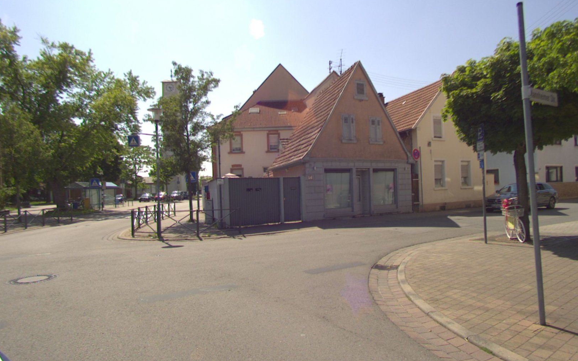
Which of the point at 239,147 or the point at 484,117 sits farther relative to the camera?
the point at 239,147

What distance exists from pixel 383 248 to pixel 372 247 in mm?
297

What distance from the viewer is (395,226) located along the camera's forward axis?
44.8ft

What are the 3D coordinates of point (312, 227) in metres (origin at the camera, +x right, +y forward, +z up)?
(0.97, 14.48, -1.88)

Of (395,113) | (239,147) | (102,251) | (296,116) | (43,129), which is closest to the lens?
(102,251)

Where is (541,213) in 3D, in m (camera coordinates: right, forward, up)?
(2.65, 3.77, -0.34)

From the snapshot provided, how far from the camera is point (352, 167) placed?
17510mm

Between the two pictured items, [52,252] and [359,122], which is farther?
[359,122]

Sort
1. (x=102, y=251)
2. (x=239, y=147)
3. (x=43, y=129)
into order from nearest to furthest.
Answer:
(x=102, y=251) → (x=43, y=129) → (x=239, y=147)

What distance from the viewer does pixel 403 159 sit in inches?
757

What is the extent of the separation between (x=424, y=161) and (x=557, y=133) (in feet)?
35.8

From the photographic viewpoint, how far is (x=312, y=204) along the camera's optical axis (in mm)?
16261

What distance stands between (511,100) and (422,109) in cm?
1279

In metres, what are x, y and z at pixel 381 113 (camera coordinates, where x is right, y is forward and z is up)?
(4.75, 18.53, 3.37)

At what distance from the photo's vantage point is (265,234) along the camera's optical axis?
13265mm

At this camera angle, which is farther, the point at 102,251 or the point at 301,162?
the point at 301,162

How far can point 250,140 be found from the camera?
33.6 meters

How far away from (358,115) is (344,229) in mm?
6534

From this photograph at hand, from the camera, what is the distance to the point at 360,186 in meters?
18.5

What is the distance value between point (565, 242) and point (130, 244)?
11961 mm

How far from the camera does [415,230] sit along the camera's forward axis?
1234cm

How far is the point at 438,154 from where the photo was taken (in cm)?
2058

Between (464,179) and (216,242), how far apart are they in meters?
17.4
